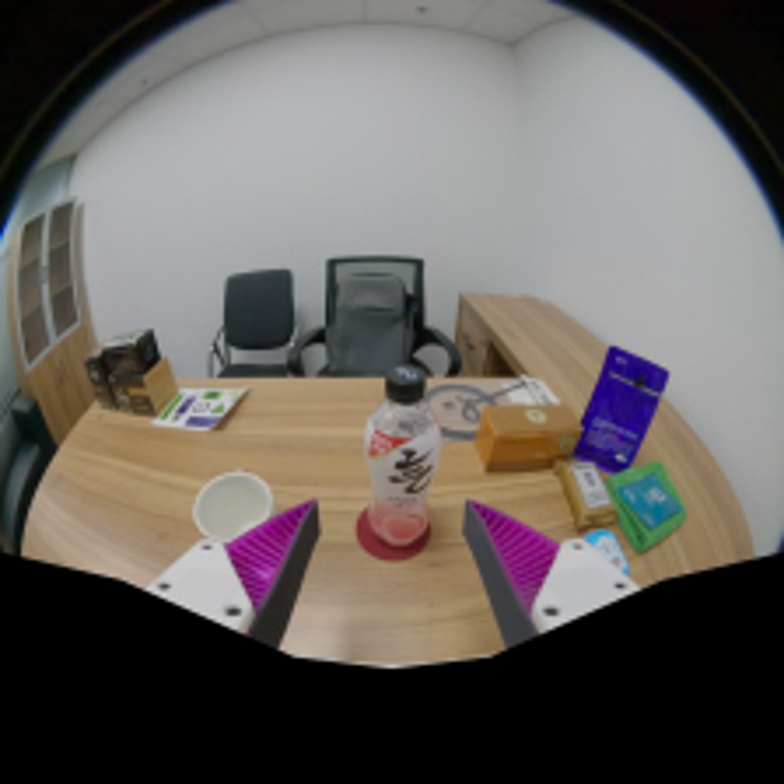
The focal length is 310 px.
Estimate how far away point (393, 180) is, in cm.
129.6
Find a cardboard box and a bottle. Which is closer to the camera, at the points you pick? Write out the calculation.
Cardboard box: pixel (509, 435), depth ≈ 38.6 cm
Bottle: pixel (400, 435), depth ≈ 23.0 cm
Compare the depths: 23.0 < 38.6
Closer: bottle
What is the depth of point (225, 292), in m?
1.314
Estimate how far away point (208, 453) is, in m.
0.433
